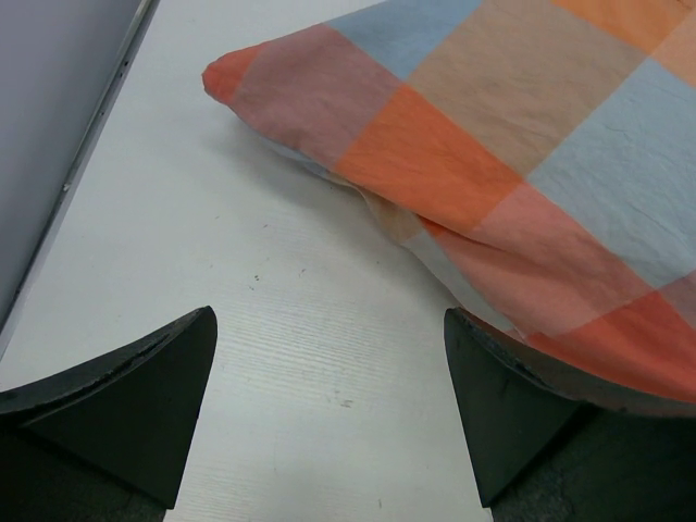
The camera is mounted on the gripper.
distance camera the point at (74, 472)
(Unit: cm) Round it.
Around 7 centimetres
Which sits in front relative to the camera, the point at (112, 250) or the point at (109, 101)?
The point at (112, 250)
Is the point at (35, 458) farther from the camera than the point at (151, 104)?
Nope
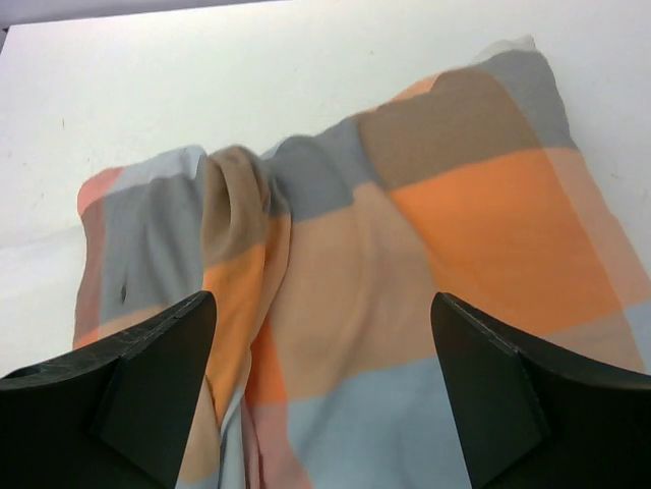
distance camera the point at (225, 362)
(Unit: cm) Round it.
Around 22 centimetres
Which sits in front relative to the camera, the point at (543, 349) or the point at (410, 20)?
The point at (543, 349)
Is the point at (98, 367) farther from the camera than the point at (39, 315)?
Nope
